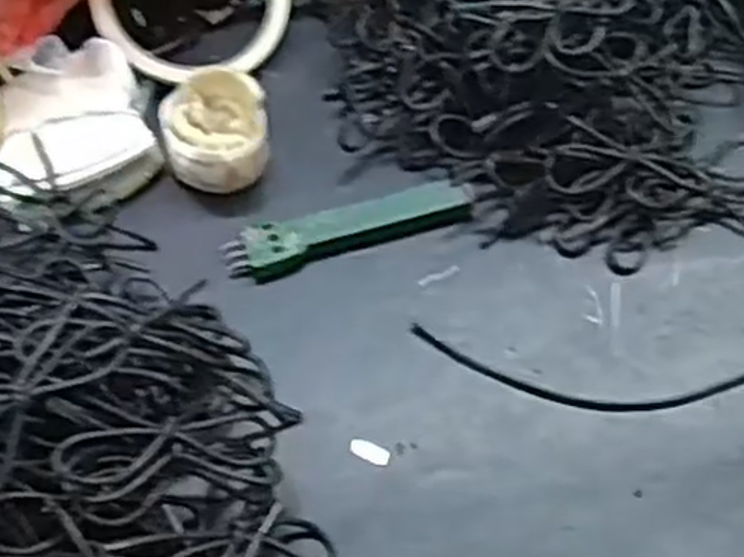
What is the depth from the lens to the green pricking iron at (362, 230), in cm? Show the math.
Opposite edges: (225, 261), (471, 200)
Real size across the view ≈ 10.9 cm
Size in the image = √((471 − 225)² + (261 − 200)²) = 253 px
Focal length ≈ 980 px
Distance from the camera = focal length × real size / size in the image = 980 × 10.9 / 253 = 42.2 cm
